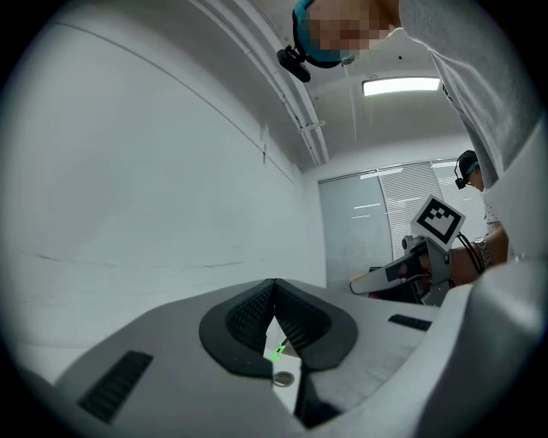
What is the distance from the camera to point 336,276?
76.15 inches

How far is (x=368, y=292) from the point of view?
0.155m

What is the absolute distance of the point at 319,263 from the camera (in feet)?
6.706

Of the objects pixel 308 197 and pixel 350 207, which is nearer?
pixel 350 207

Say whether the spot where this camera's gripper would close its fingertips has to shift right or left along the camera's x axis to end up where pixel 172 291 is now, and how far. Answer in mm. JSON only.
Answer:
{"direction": "left", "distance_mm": 460}

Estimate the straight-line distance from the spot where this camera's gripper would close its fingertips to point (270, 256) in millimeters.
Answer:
1081

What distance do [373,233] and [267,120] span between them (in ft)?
7.571

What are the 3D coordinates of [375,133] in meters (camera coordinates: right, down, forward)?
(1.940, -1.620, 1.820)

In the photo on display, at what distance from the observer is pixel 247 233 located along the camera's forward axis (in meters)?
0.940

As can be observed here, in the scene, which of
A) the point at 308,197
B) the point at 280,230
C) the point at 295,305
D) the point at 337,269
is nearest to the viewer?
the point at 295,305

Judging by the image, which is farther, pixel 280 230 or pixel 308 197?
pixel 308 197

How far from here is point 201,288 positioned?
571 millimetres

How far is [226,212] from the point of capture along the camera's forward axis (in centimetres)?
79.1

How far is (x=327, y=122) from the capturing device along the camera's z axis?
213.1 centimetres

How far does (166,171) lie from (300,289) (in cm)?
70.7

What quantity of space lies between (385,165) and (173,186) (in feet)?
9.140

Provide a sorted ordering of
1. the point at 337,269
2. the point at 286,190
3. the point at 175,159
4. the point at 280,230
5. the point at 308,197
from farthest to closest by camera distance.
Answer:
the point at 308,197 > the point at 337,269 > the point at 286,190 > the point at 280,230 > the point at 175,159

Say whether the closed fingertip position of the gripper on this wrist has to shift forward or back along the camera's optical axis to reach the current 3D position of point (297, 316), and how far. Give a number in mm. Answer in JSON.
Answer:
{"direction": "back", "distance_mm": 36}

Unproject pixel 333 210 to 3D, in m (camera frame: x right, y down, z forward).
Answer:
(1.039, -0.148, 2.123)

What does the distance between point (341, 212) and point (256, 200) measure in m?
1.624

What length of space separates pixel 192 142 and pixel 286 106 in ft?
3.928

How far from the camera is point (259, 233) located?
1.063 metres

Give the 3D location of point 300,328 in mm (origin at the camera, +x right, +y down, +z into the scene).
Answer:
(18, 75, 70)

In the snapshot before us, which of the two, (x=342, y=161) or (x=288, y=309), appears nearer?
(x=288, y=309)

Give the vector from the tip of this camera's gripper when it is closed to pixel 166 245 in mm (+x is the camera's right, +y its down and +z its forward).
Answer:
(-475, 67, 353)

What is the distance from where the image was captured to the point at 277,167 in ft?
4.963

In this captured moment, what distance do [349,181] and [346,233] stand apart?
904 millimetres
